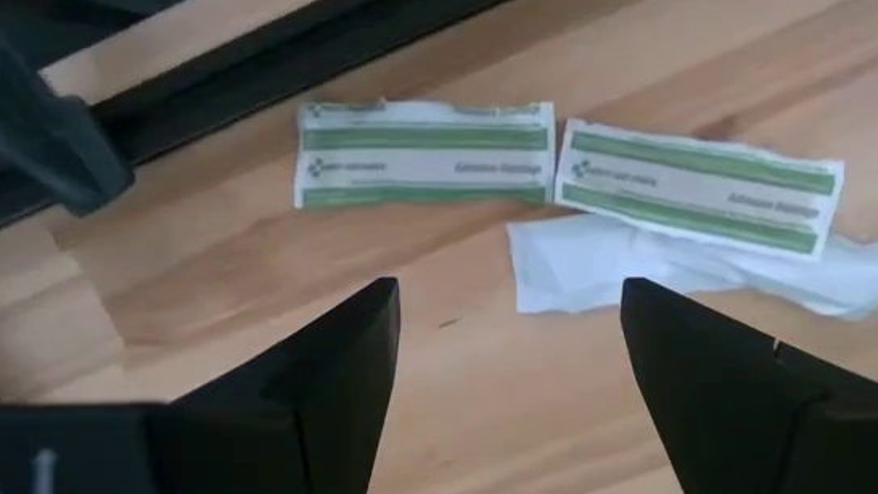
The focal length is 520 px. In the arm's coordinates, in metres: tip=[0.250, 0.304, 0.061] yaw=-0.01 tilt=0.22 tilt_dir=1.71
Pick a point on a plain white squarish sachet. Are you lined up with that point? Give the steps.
Plain white squarish sachet: at (578, 255)
Where the gripper would land: (506, 244)
Error right in the picture: about 0.024 m
Error up in the picture: about -0.003 m
Picture right, in the arm's axes = (cos(yaw), sin(yaw)) = (cos(-0.01), sin(-0.01)) = (1.000, -0.010)
Picture up, in the arm's axes = (-sin(yaw), cos(yaw)) = (0.010, 1.000)
Move = error right * picture right + error up * picture up = 0.024 * (1.000, -0.010) + (-0.003) * (0.010, 1.000) = (0.024, -0.003) m
New position = tip + move = (0.250, 0.304) + (0.024, -0.003) = (0.274, 0.301) m
Length of the move = sqrt(0.024^2 + (-0.003)^2) = 0.024 m
Lined up (within 0.02 m)? 0.024 >= 0.02, so no
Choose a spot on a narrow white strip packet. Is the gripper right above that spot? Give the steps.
Narrow white strip packet: at (417, 152)
Where the gripper would land: (506, 244)
Error right in the picture: about -0.029 m
Error up in the picture: about 0.032 m
Picture right, in the arm's axes = (cos(yaw), sin(yaw)) = (cos(-0.01), sin(-0.01)) = (1.000, -0.010)
Picture up, in the arm's axes = (-sin(yaw), cos(yaw)) = (0.010, 1.000)
Move = error right * picture right + error up * picture up = -0.029 * (1.000, -0.010) + 0.032 * (0.010, 1.000) = (-0.029, 0.032) m
New position = tip + move = (0.250, 0.304) + (-0.029, 0.032) = (0.221, 0.336) m
Length of the move = sqrt((-0.029)^2 + 0.032^2) = 0.043 m
Lined up (within 0.02 m)? 0.043 >= 0.02, so no
